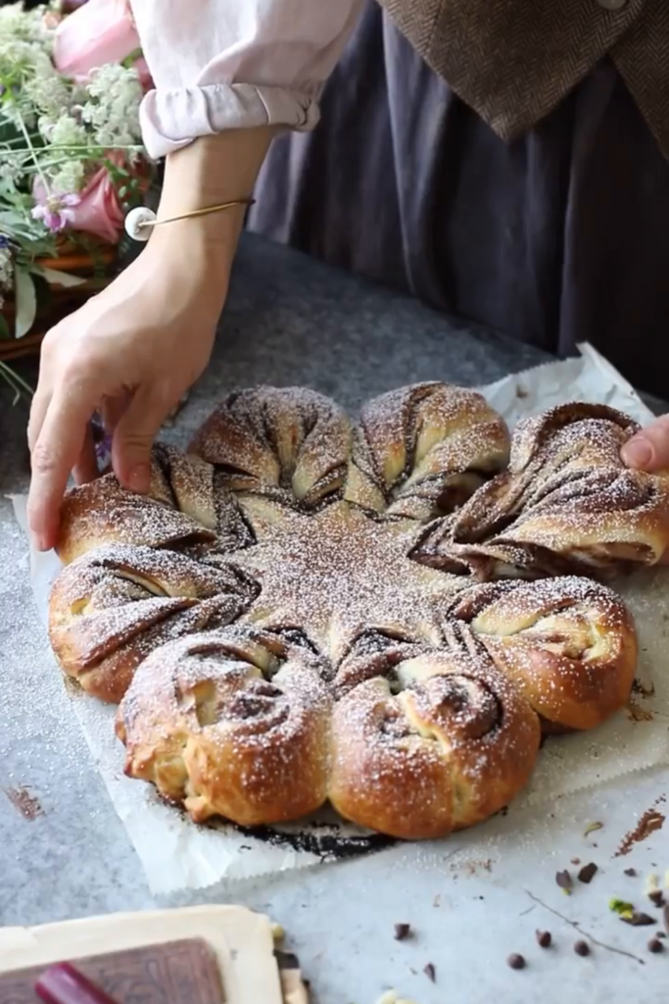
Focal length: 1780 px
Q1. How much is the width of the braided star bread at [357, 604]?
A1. My estimate is 29.4 cm.

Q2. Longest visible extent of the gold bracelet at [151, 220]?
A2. 6.9 cm end to end.

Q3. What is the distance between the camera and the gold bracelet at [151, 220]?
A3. Approximately 94.0 cm.

